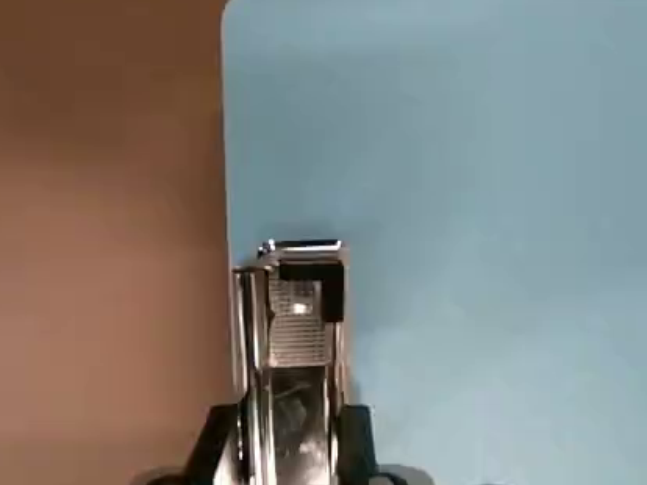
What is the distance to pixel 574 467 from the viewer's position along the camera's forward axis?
15.8 centimetres

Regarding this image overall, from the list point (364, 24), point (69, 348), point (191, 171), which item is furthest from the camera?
point (69, 348)

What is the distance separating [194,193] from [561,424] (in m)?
0.130

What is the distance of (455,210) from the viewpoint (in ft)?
0.473

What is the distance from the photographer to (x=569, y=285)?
149mm

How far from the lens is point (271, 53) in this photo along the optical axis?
0.137 m

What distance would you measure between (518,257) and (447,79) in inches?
1.82

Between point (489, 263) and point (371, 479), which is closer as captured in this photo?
point (371, 479)

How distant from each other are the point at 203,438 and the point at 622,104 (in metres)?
0.123

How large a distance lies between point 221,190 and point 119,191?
34 mm

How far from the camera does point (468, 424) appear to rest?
0.155 meters

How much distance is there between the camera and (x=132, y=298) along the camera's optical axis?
0.705 ft

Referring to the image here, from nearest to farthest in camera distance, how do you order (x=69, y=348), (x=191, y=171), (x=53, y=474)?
(x=191, y=171), (x=69, y=348), (x=53, y=474)

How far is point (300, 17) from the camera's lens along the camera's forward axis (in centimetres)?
13.5

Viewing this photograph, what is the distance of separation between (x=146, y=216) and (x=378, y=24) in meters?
0.108

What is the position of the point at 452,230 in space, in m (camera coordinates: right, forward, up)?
(0.031, 0.145, 0.003)

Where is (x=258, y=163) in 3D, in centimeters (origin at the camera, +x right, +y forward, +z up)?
(-1.5, 14.1, 1.8)

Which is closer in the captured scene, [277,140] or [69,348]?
[277,140]

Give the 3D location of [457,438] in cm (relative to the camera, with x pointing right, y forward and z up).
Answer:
(3.4, 15.6, -5.0)

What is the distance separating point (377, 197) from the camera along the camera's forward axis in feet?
0.469

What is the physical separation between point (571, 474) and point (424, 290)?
0.064 m

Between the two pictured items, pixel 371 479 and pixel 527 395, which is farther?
pixel 527 395

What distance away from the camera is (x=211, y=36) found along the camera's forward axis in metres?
0.188
